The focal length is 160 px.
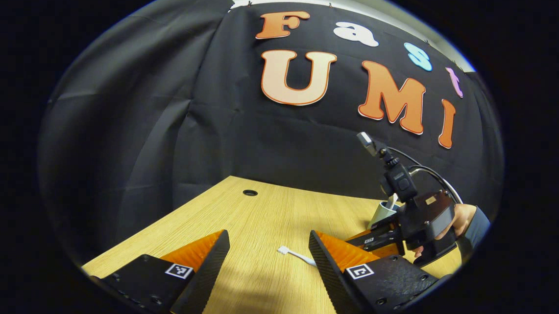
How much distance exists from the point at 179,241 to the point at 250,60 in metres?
0.850

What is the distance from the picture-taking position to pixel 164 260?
57 mm

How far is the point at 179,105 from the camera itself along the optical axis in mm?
509

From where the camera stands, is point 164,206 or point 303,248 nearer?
point 303,248

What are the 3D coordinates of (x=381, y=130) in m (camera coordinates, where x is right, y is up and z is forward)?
(0.464, 0.142, 0.597)

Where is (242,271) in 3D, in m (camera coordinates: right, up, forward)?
(-0.061, -0.230, 0.202)

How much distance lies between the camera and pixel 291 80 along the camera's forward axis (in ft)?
2.049

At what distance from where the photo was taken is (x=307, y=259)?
0.258 meters

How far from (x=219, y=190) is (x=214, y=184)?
15.7cm

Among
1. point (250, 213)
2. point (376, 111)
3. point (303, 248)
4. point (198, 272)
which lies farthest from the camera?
point (376, 111)

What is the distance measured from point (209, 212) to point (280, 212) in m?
0.221

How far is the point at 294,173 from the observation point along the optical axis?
722mm

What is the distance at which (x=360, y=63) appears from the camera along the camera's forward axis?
53.4 centimetres

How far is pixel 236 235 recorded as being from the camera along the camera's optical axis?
309 mm

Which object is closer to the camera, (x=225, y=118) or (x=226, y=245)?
(x=226, y=245)

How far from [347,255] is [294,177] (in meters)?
0.638

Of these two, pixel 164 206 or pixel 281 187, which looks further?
pixel 281 187

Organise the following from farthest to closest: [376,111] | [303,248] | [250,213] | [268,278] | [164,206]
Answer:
[376,111] → [164,206] → [250,213] → [303,248] → [268,278]

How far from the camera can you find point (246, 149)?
0.738 m

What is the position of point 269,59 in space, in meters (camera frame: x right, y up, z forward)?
(-0.038, 0.534, 0.616)

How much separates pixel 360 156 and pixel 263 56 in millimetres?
705

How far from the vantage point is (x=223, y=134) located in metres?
0.670

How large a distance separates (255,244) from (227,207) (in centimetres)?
18.4
